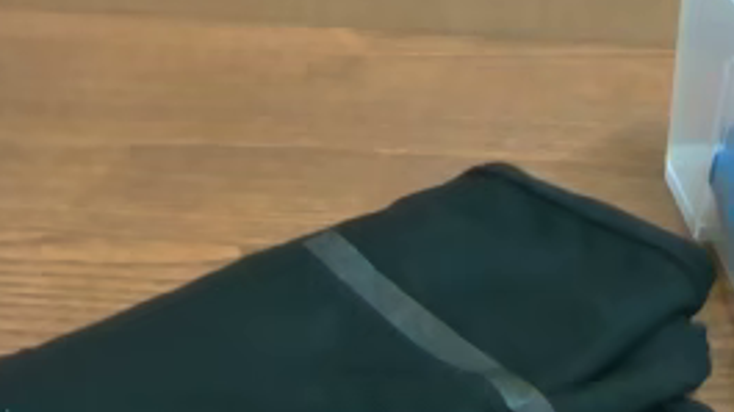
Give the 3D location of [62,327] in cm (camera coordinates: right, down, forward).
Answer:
(-11.5, 4.7, 36.6)

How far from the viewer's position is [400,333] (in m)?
0.302

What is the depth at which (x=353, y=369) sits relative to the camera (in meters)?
0.287

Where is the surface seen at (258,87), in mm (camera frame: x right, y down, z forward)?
(-62, -71, 542)

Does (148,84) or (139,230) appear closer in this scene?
(139,230)

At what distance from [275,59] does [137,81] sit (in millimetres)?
84

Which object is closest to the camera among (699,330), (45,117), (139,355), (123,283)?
(139,355)

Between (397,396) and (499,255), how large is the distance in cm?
9.1

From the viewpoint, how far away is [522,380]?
0.278 metres

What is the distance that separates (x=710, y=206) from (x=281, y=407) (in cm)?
22.4

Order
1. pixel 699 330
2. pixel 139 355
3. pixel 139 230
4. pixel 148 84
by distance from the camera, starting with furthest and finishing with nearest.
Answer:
1. pixel 148 84
2. pixel 139 230
3. pixel 699 330
4. pixel 139 355

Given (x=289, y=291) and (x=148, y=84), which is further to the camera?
(x=148, y=84)

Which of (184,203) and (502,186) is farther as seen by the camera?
(184,203)

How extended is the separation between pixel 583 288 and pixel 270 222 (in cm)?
15.9

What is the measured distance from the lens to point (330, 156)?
47.5cm

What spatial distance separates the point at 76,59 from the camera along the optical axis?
22.42 inches

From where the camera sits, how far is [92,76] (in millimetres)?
551

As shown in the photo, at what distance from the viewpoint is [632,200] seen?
0.438 metres

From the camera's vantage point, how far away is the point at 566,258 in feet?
1.128

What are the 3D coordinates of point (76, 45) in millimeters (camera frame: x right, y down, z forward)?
(-180, -101, 589)

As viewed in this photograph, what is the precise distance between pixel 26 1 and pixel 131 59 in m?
0.118

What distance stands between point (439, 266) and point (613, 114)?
22.5 centimetres

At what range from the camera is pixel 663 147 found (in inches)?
19.03
